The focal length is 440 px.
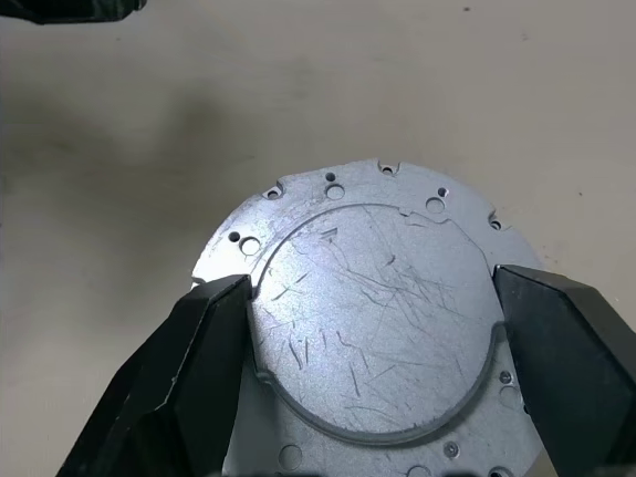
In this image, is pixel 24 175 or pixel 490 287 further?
pixel 24 175

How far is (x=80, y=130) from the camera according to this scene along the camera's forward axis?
14.7cm

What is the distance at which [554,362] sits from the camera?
0.08 m

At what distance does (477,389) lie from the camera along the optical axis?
0.288 feet

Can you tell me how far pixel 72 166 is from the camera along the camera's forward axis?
0.467ft

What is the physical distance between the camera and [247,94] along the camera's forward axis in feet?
0.51

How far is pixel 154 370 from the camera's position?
0.211ft

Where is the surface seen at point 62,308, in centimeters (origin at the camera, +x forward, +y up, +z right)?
(12.6, -2.0, -7.4)

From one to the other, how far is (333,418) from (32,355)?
8.9cm

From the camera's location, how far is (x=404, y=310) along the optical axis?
9.4 centimetres

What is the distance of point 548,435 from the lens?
79 millimetres

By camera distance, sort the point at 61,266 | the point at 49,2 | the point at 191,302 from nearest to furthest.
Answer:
the point at 191,302, the point at 49,2, the point at 61,266

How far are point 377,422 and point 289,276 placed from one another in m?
0.04

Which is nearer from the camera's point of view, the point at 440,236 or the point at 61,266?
the point at 440,236

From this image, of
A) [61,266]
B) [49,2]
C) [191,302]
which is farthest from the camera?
[61,266]

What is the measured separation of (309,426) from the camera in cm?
8.6

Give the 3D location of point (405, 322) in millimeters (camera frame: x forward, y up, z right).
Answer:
(93, -18, 19)

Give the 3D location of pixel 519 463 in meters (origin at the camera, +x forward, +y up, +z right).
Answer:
(0.084, -0.044, 0.039)

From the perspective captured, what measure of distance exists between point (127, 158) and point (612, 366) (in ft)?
0.46

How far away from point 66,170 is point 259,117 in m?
0.07

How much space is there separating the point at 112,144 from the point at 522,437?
0.470 ft

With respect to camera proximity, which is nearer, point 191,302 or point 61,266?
point 191,302

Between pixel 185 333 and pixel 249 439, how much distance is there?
31 millimetres
